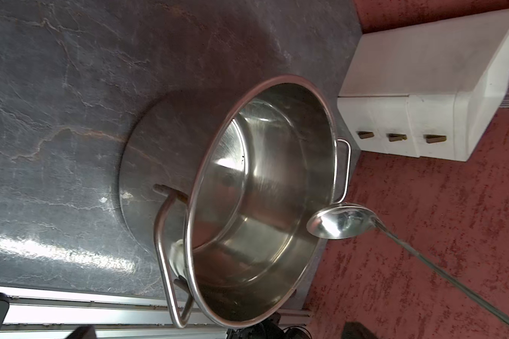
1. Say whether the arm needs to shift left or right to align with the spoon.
Right.
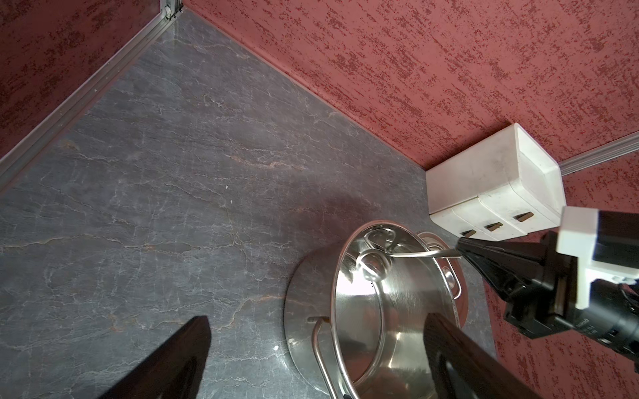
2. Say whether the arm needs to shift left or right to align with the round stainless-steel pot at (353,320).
Right.
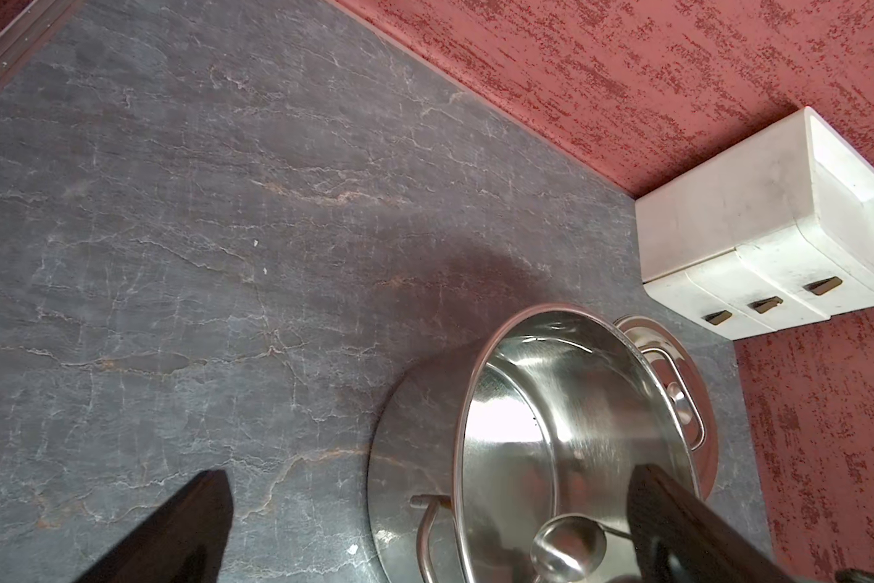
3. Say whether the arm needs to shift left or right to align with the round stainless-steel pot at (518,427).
Right.
